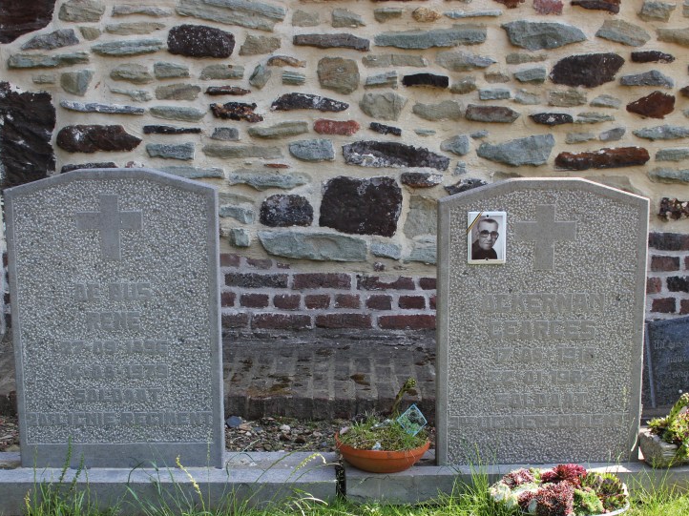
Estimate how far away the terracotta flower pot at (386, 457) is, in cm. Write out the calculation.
Edge pixels: (335, 441), (429, 447)
Physical size ≈ 34.7 cm
Size in pixels = √((429 - 335)² + (447 - 441)²) = 94 px
Focal length ≈ 860 px
Depth = focal length · physical size / size in pixels = 860 · 34.7 / 94 = 317.5 cm
